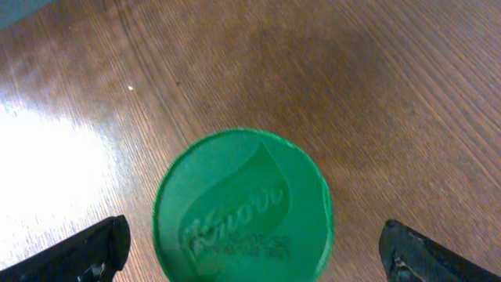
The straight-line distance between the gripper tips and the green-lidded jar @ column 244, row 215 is 1.0 centimetres.
